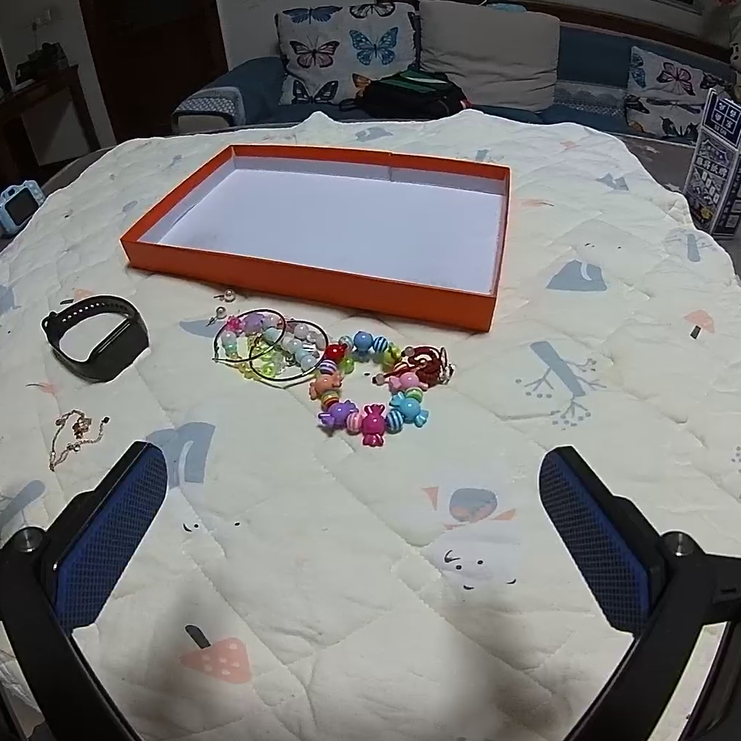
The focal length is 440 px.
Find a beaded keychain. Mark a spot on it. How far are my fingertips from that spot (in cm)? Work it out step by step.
Where the fingertips would meet: at (354, 437), depth ≈ 12.9 cm
Beaded keychain: at (414, 371), depth ≈ 24.3 cm
Forward = object depth - fingertip depth = 24.3 - 12.9 = 11.4 cm
Right of the fingertips ≈ 3.4 cm
Down from the fingertips ≈ -0.6 cm
Total distance = √(forward² + right² + down²) = √(11.4² + 3.4² + (-0.6)²) = 11.9 cm
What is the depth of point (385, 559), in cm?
17.2
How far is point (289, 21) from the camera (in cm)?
162.6
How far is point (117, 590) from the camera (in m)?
0.160
